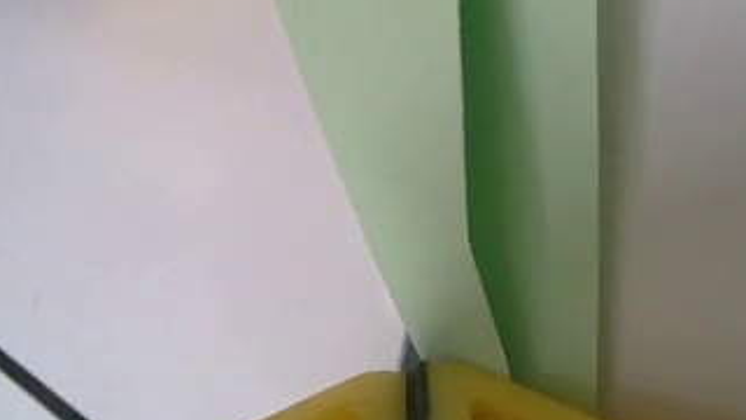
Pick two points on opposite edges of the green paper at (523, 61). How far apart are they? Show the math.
Actual size ≈ 1.2 cm
Endpoints: (465, 62), (596, 61)
Size in pixels = √((596 − 465)² + (62 − 61)²) = 131 px
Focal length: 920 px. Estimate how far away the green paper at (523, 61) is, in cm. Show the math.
Depth = focal length × actual size / size in pixels = 920 × 1.2 / 131 = 8.4 cm
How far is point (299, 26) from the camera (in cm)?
9.9
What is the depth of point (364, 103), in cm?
9.5
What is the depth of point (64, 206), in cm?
13.2
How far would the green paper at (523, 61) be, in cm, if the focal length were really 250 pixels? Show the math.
Depth = focal length × actual size / size in pixels = 250 × 1.2 / 131 = 2.3 cm
